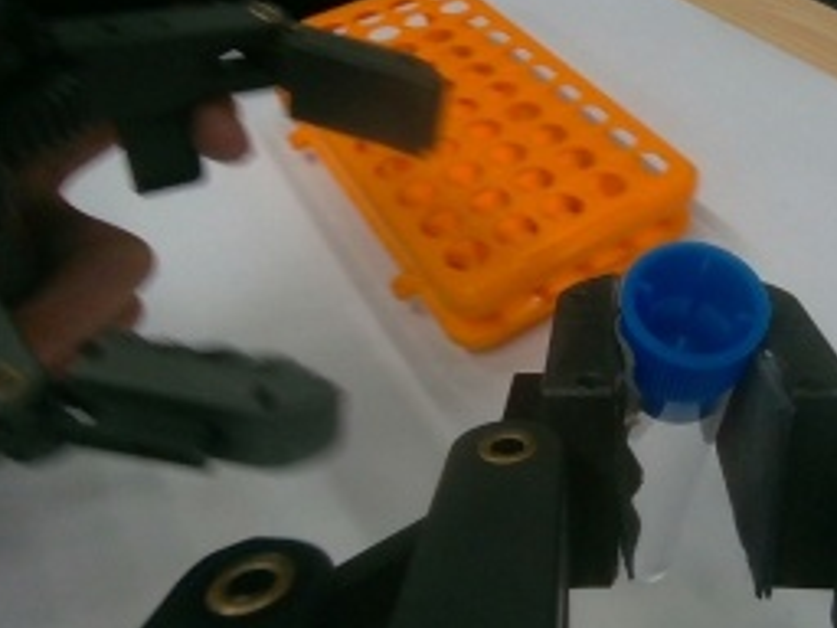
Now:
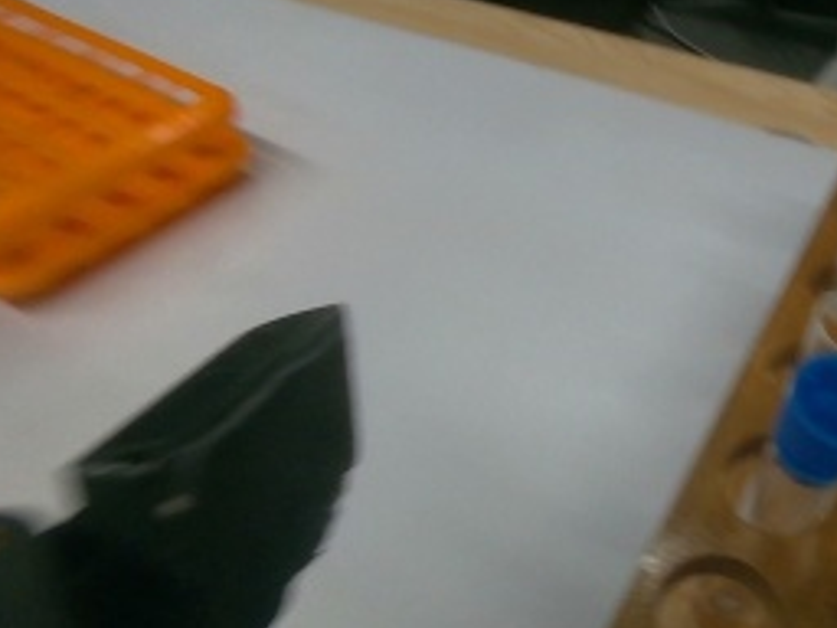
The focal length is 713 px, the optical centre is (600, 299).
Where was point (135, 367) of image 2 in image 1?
hidden
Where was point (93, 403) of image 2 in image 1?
hidden
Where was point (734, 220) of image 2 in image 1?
out of view
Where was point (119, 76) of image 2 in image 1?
[585, 122]
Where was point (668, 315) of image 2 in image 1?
out of view
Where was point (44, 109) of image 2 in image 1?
[520, 152]
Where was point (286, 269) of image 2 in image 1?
hidden
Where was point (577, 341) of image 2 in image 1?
out of view
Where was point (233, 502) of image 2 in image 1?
on the gripper
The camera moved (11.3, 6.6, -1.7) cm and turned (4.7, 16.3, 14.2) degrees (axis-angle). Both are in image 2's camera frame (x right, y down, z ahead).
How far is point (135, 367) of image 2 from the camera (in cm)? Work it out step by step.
In image 1: hidden, so can't triangulate
Depth by eye: about 27.2 cm
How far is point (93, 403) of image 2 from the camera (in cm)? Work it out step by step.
In image 1: hidden, so can't triangulate
Depth by eye: about 26.0 cm
